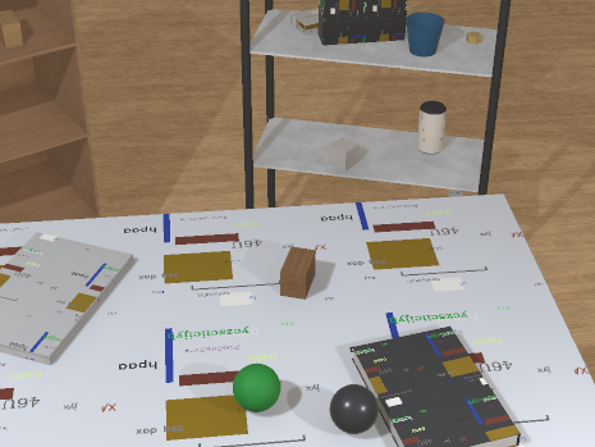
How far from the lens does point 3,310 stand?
1411mm

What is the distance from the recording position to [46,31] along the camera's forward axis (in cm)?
240.2

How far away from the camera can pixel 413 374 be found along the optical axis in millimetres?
1305

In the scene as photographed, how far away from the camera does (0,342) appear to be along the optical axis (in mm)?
1360

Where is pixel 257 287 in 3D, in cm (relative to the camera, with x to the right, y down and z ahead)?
(-5.4, 8.7, 147.4)

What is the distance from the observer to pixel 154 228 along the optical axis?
62.44 inches

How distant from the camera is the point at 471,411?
1254mm

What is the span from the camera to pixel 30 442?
1.242 metres

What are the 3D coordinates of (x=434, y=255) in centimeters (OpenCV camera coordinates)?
(19.5, 4.6, 153.4)

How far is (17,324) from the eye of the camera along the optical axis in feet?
4.554

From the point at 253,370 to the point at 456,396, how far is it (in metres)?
0.241

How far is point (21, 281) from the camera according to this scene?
1461mm

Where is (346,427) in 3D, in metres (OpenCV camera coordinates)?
(0.055, 0.231, 1.226)

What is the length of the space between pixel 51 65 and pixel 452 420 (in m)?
1.626

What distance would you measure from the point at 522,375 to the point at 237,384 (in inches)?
14.06

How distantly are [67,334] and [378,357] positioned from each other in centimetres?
39.5
